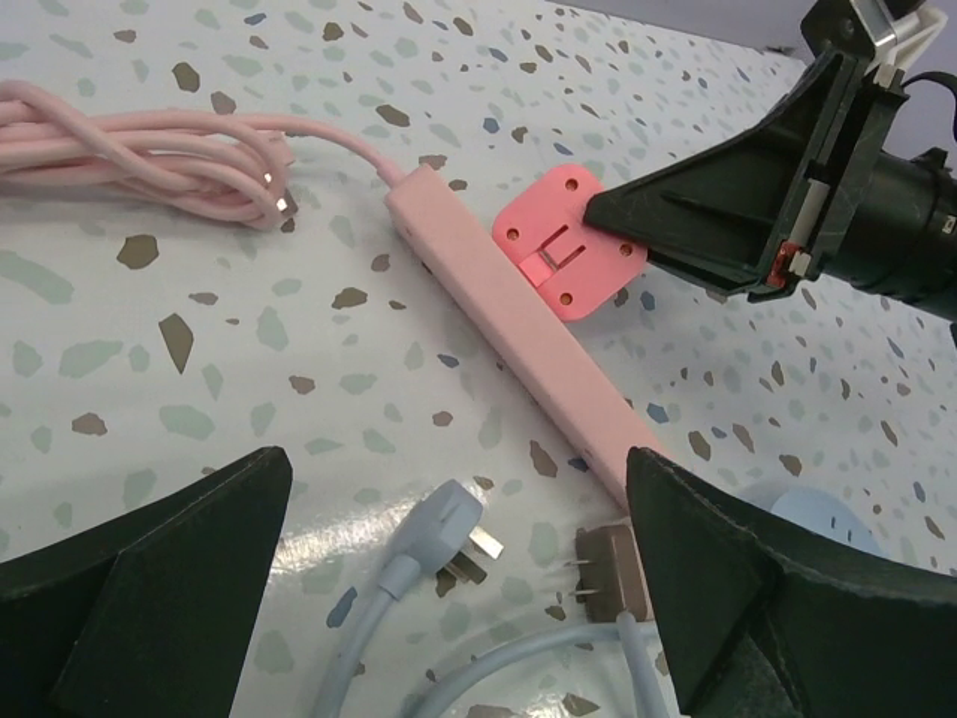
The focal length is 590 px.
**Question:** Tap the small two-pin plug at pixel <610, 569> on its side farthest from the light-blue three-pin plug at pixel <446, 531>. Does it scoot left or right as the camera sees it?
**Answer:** left

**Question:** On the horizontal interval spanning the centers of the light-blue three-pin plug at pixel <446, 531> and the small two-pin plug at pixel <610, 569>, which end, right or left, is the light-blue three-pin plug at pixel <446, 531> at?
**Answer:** left

